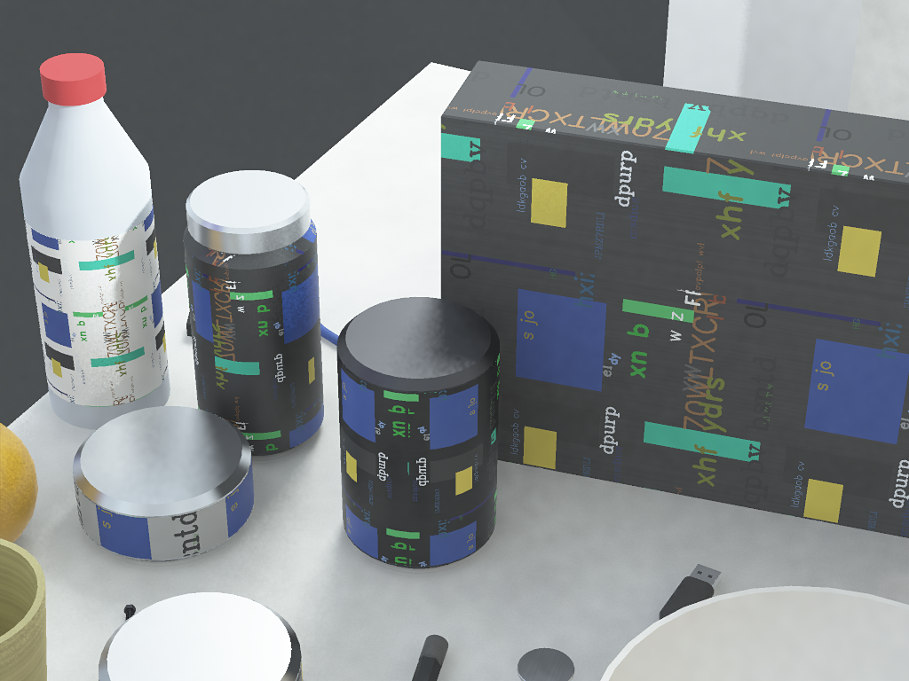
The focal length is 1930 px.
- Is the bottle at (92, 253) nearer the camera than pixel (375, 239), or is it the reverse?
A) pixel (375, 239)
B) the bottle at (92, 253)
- B)
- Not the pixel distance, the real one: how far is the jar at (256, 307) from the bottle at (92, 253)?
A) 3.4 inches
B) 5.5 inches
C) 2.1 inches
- A)
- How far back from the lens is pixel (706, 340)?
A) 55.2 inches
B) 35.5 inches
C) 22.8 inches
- B)
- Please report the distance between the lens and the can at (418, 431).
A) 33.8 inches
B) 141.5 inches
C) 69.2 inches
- A)
